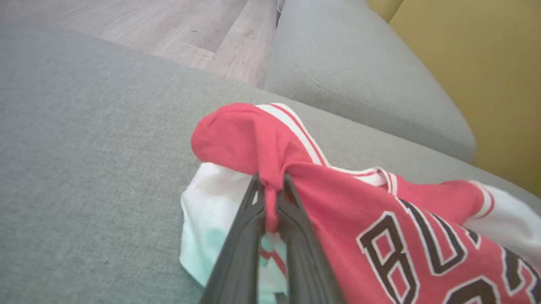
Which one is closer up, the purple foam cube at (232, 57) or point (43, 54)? can't see any purple foam cube
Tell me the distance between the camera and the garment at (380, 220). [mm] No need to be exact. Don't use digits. one hundred thirteen millimetres
